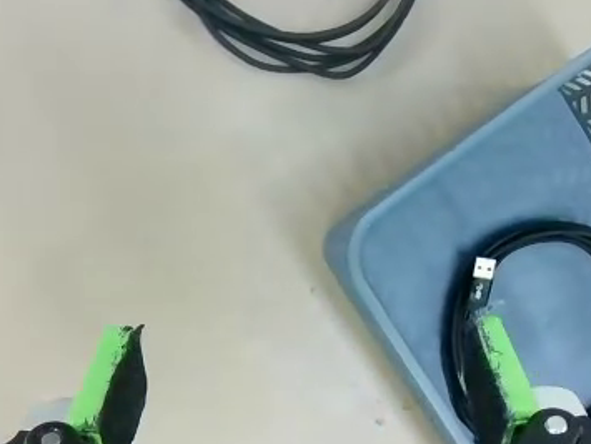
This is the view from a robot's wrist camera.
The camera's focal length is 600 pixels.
**Distance of pixel (248, 205) relative to pixel (325, 92)? Measure in cm. Roughly is fine.**
8 cm

**How far is pixel (210, 273) from where the picture was taken? Measure in cm. Roughly is fine.**
36 cm

**How far is pixel (267, 24) located from pixel (35, 298)? Measure in cm. Roughly is fine.**
22 cm

**What is the Euclidean distance between pixel (90, 197) and pixel (210, 273)? Measure in cm. Roughly is fine.**
9 cm

**What is the depth value of pixel (90, 197)? Measure in cm. Roughly is fine.**
35 cm

**How far does pixel (267, 24) lie from the point of view of this shot? Measure in cm. Roughly is fine.**
36 cm

**Camera distance of pixel (325, 92)? Measure in cm. Roughly is fine.**
37 cm

